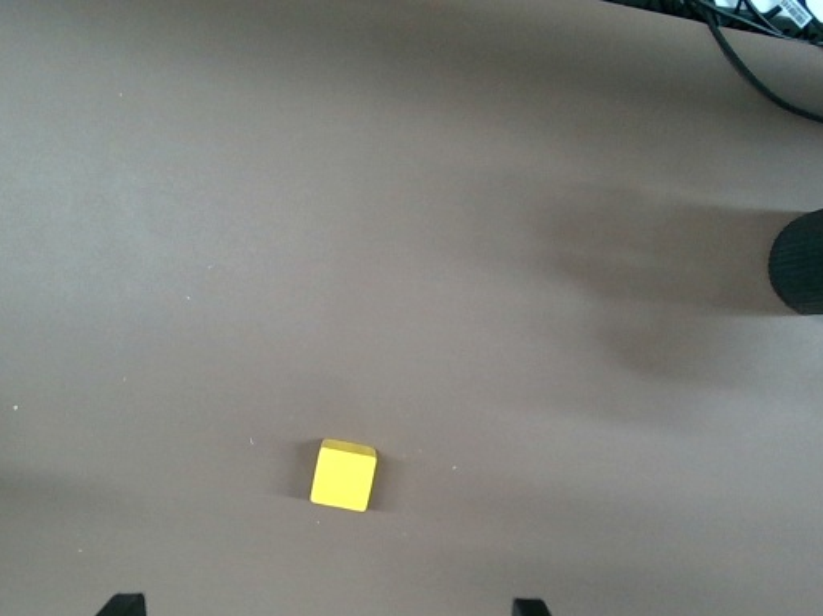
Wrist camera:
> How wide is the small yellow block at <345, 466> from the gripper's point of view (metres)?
0.050 metres
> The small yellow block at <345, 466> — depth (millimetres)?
535 millimetres
